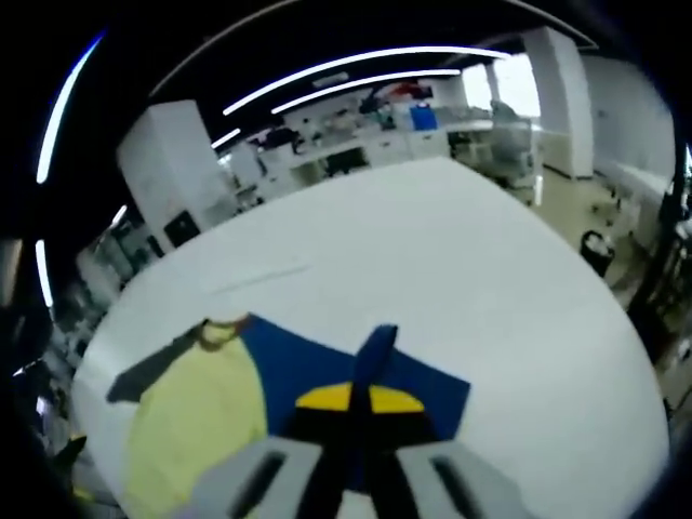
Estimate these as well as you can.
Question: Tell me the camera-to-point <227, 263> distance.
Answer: About 20.6 inches

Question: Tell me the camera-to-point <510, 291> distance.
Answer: About 8.7 inches

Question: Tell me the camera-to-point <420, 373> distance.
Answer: About 7.2 inches

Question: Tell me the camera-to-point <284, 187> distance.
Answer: About 83.8 inches

